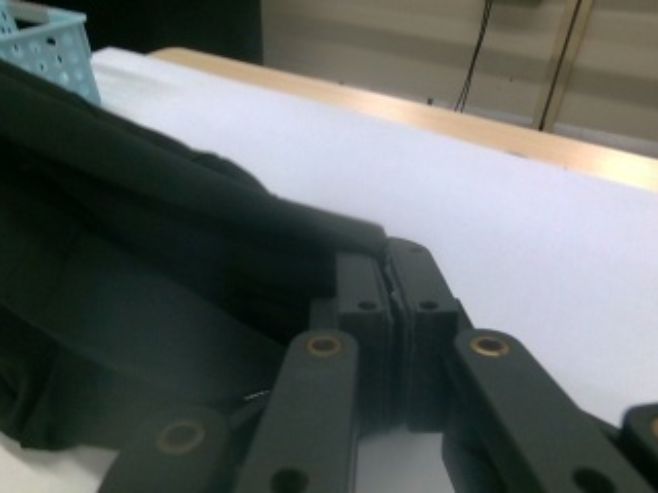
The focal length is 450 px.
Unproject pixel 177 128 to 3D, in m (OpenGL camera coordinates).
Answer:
(-0.141, 0.111, -0.420)

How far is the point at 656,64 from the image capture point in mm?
1150

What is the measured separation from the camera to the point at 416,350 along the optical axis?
79 mm

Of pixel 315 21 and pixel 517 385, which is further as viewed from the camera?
pixel 315 21

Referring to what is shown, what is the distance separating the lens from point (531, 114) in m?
1.378

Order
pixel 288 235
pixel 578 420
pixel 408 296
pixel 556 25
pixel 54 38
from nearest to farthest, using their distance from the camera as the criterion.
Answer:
pixel 578 420 < pixel 408 296 < pixel 288 235 < pixel 54 38 < pixel 556 25

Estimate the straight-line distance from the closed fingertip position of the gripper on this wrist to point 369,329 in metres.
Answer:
0.034

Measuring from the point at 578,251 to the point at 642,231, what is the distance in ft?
0.179

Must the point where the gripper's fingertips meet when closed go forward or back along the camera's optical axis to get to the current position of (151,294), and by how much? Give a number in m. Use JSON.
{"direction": "forward", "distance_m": 0.042}

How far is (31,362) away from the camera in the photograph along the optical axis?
183mm

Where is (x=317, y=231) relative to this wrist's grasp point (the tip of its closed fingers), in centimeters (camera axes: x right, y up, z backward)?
(-1.4, 1.1, -1.4)

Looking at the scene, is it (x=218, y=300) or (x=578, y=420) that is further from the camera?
(x=218, y=300)

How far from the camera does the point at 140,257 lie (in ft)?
0.511

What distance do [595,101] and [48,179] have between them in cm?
147.3

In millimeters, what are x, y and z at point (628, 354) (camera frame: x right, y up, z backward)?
(148, -54, -217)

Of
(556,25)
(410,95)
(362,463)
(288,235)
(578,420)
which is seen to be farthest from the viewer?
(410,95)

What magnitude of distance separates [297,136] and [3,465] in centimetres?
30.6

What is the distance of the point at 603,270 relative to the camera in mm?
263

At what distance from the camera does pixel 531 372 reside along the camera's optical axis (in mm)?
62

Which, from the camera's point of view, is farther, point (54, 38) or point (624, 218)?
point (54, 38)

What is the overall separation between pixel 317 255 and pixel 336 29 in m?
1.601

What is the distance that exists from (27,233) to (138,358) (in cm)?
6.3

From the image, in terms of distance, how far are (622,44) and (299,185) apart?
1.253m

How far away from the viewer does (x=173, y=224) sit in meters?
0.145

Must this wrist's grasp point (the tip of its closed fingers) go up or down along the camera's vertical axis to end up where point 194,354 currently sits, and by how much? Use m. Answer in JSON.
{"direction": "down", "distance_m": 0.030}

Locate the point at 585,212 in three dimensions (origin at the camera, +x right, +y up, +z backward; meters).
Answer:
(0.179, 0.024, -0.307)

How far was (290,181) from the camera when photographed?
0.344 m
